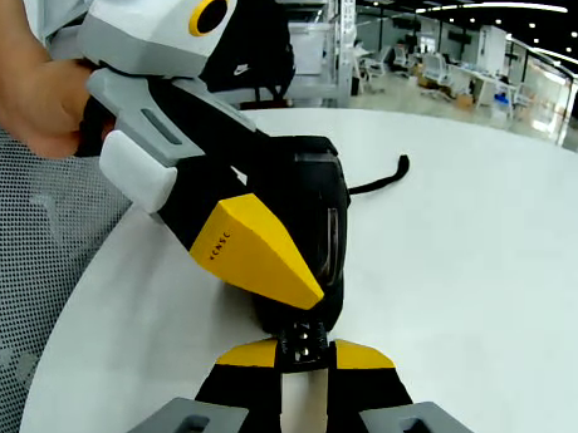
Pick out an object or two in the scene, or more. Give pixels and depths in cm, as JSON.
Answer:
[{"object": "tape measure", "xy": [303, 203], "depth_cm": 11.5}]

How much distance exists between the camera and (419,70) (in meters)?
3.805

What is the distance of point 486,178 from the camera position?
0.256 meters

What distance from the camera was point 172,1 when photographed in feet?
0.278

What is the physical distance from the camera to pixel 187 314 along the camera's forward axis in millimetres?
148

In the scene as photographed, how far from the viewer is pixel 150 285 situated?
0.164 metres

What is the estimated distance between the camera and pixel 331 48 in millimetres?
1104

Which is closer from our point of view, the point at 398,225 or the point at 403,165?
the point at 398,225

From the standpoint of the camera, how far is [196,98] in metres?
0.156

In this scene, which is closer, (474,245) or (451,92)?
(474,245)

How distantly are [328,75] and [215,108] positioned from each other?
1210 mm

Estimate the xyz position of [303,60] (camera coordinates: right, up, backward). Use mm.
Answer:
(61, 760, -1143)

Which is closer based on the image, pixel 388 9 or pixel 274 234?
pixel 274 234

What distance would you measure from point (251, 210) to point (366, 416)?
3.15 inches

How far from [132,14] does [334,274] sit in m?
0.154

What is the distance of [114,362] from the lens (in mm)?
116

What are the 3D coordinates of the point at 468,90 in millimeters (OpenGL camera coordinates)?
(2763, 1952, -3119)

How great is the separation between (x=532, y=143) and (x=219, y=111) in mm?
594
